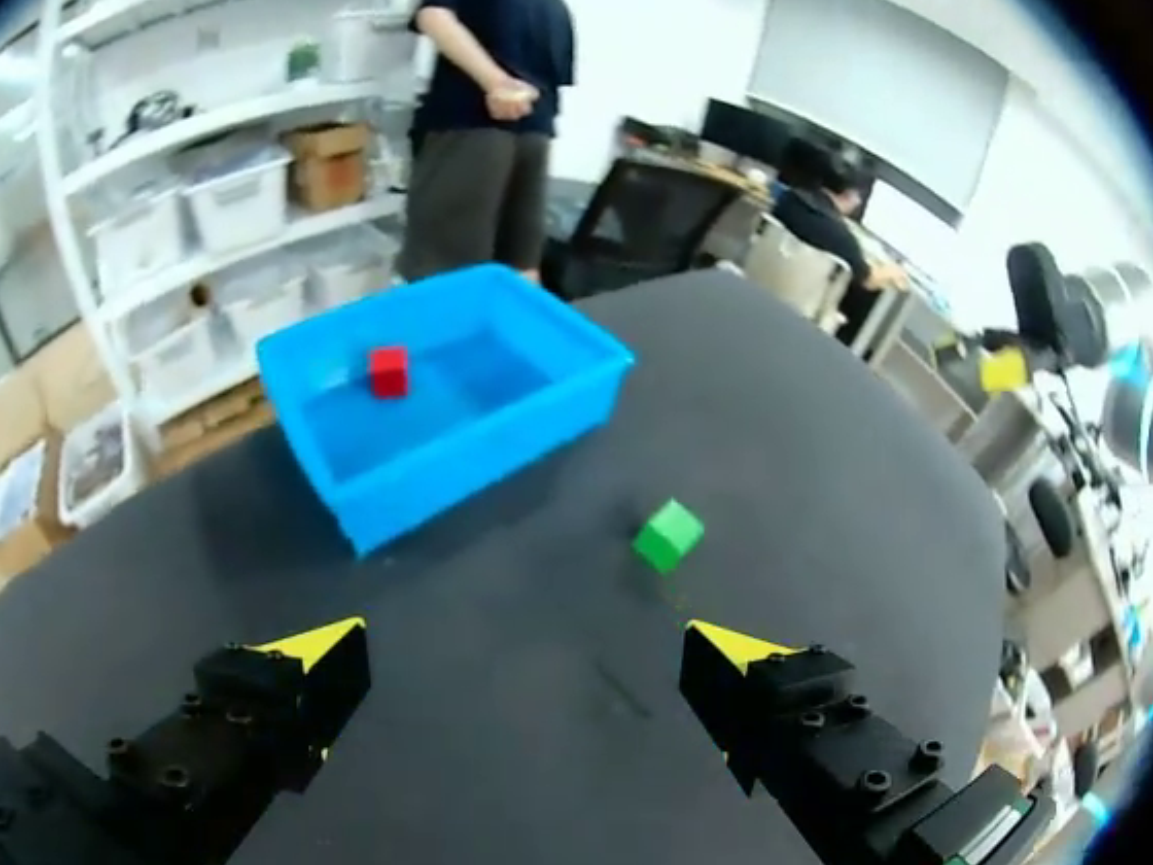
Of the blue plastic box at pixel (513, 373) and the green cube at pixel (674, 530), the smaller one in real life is the green cube.
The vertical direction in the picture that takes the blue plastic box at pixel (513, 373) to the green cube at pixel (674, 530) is down.
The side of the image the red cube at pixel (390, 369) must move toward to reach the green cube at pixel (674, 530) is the right.
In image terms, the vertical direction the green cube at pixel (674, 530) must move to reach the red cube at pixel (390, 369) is up.
